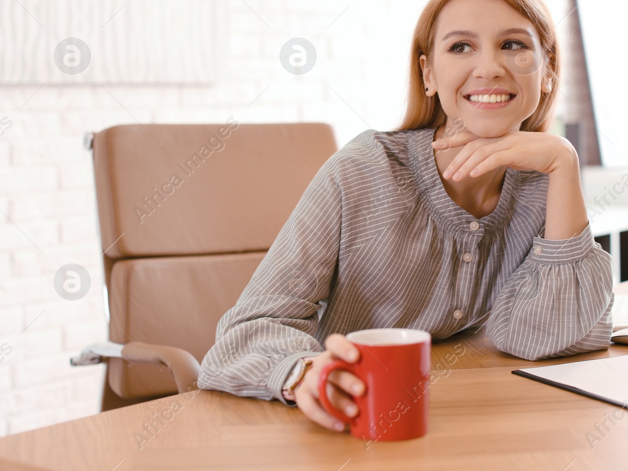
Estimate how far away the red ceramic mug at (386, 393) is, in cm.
67.4
